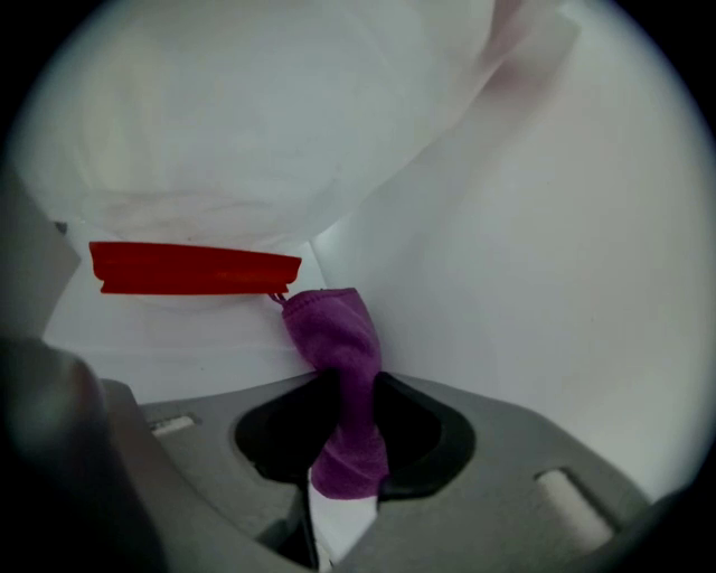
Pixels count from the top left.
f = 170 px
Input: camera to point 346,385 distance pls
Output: The depth is 9.3 cm.
